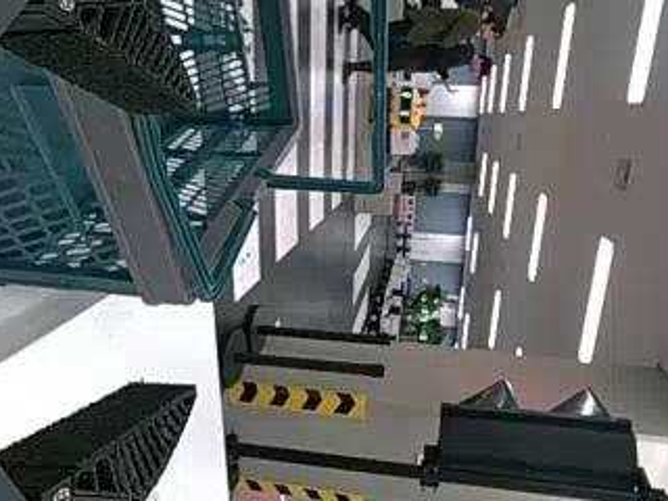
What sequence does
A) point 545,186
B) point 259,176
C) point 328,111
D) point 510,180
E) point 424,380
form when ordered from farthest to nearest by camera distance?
point 510,180 → point 545,186 → point 328,111 → point 424,380 → point 259,176

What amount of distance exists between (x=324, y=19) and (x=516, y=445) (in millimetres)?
3794

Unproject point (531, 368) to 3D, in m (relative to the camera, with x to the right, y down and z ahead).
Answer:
(1.301, 0.779, 2.889)

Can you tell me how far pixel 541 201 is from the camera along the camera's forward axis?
605.4 centimetres

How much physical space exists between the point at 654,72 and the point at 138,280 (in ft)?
13.42

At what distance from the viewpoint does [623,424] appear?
5.245ft

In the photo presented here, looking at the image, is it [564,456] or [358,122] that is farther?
[358,122]

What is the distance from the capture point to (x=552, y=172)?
572.1cm

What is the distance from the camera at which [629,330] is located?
3311 mm

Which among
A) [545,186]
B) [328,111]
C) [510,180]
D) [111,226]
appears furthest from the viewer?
[510,180]

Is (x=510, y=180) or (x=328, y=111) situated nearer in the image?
(x=328, y=111)

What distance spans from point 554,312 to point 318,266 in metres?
2.87

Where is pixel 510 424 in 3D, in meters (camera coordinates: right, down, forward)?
(0.668, 0.661, 1.663)

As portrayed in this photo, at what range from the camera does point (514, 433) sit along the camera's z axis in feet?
5.42

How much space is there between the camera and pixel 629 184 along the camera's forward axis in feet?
11.47

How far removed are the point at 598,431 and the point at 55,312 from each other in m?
1.82

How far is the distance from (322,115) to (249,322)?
7.402 ft

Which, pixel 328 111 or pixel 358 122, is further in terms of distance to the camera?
pixel 358 122

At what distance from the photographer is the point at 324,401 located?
254.5 centimetres

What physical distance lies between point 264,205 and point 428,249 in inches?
412.00

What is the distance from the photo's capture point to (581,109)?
476.3 cm

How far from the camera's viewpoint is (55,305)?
0.40m

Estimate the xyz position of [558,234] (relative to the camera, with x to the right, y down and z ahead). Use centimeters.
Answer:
(270.5, -18.9, 525.6)
